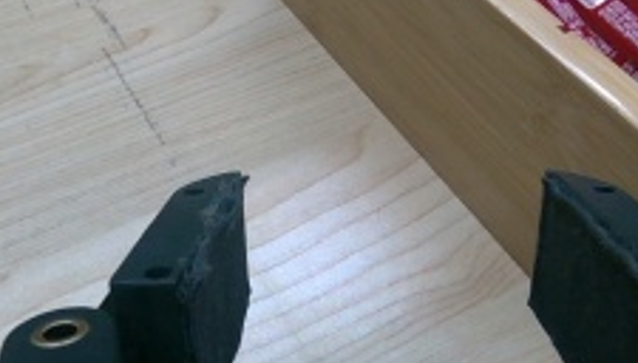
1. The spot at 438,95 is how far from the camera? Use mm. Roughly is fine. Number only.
209
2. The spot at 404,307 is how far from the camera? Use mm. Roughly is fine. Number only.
191
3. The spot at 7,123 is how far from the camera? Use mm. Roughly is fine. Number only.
238
